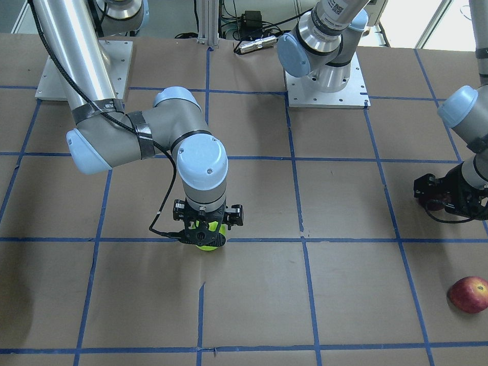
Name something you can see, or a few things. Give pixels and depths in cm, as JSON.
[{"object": "aluminium frame post", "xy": [208, 18], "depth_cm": 110.8}]
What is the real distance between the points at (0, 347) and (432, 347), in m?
0.893
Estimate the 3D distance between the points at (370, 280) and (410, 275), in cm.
9.7
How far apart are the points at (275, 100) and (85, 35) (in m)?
0.649
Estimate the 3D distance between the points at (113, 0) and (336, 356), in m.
0.950
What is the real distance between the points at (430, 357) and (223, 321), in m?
0.440
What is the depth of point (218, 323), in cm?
76.2
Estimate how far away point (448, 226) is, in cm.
90.1
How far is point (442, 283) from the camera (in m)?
0.827
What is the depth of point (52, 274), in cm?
79.8
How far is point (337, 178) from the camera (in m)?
0.956
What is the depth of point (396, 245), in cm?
86.7
